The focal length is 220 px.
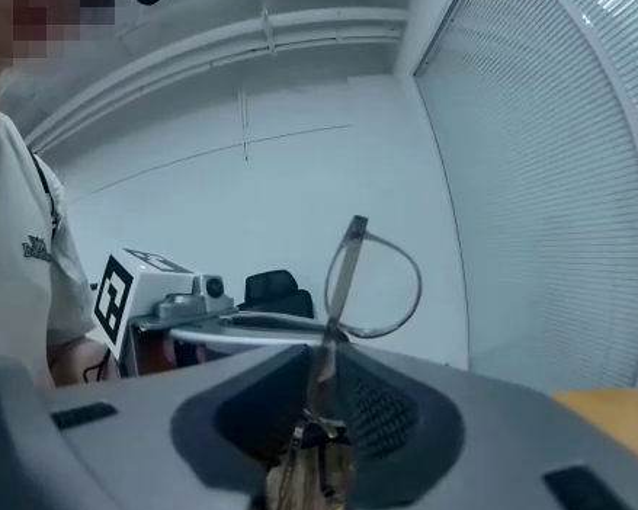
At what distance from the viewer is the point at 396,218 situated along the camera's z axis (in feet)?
4.914

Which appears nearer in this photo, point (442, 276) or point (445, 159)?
point (445, 159)

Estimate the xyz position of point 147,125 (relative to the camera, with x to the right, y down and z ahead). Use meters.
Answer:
(-1.624, -1.186, 1.546)

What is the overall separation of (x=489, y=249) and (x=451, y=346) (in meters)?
0.890

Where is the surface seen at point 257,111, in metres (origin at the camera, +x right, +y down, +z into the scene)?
(-0.500, -1.162, 1.533)

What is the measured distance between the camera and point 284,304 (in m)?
1.406

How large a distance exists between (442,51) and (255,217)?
1.637 metres

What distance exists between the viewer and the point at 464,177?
1084 millimetres

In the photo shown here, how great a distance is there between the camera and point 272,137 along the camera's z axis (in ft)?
5.033

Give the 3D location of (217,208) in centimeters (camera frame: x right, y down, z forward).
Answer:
(-77.6, -34.7, 155.8)

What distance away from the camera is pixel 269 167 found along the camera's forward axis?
5.049ft

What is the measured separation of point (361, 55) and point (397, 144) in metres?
0.947

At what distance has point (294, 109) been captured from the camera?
59.99 inches

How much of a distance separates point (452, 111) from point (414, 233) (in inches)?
32.89

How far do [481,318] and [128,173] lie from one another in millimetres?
2991

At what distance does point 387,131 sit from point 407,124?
7.33 inches

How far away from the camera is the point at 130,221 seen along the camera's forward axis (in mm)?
1573

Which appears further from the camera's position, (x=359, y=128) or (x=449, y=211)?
(x=359, y=128)

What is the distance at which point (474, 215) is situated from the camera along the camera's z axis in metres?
1.078

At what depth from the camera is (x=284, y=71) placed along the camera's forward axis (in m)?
1.516

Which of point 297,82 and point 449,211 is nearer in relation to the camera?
point 449,211
